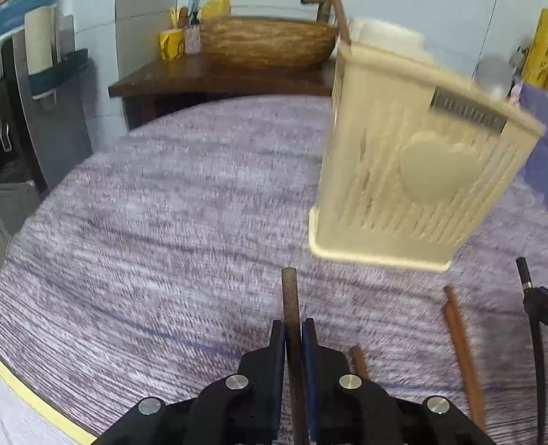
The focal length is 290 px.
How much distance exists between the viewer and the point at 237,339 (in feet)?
0.55

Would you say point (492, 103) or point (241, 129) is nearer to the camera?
point (492, 103)

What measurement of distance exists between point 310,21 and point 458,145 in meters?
0.95

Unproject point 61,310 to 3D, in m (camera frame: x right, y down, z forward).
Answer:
(-0.167, 0.061, 0.166)

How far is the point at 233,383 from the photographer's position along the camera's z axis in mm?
73

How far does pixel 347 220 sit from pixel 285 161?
0.486 ft

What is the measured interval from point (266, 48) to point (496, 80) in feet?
3.30

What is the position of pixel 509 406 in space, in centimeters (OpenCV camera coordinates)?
(18.0, 13.6, 12.3)

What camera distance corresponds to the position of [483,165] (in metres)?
0.14

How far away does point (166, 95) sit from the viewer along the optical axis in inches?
26.79

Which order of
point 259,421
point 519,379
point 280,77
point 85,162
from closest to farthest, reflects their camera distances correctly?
1. point 259,421
2. point 519,379
3. point 85,162
4. point 280,77

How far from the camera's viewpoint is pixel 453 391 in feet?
0.46

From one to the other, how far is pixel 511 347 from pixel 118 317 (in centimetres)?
31.8

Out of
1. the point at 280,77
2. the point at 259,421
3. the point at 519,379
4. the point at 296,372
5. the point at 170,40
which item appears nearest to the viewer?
the point at 259,421

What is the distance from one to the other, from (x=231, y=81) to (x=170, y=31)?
46.0 cm

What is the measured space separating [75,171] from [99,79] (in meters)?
0.57

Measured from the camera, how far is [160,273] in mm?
199

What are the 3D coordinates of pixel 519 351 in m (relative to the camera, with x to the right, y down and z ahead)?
(0.214, 0.106, 0.157)

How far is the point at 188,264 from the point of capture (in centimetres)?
20.9

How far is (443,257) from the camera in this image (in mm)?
211

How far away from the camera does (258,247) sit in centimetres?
22.4

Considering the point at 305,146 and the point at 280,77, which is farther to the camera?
the point at 280,77

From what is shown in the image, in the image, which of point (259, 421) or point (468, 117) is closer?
point (259, 421)
